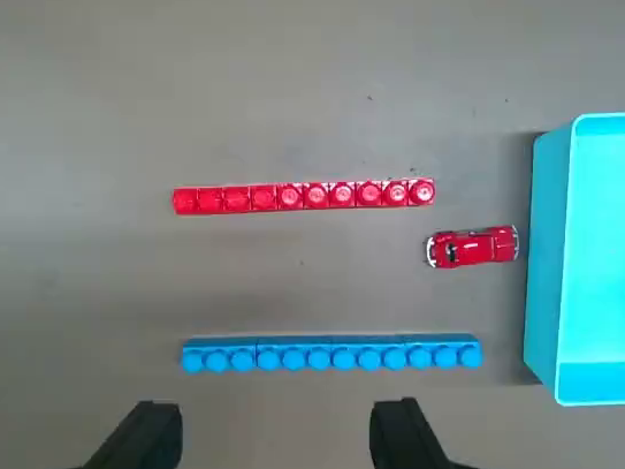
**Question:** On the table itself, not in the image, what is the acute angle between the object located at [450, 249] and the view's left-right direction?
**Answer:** 7°.

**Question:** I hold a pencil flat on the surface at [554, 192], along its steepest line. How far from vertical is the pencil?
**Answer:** 6°.

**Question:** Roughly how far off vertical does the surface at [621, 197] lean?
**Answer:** 90°.

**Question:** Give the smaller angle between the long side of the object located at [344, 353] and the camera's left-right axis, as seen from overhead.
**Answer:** 1°.

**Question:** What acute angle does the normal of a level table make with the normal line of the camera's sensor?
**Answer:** 6°.

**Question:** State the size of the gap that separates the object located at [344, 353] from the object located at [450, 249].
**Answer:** 8.6cm.

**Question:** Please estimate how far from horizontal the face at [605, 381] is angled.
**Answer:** 85°.

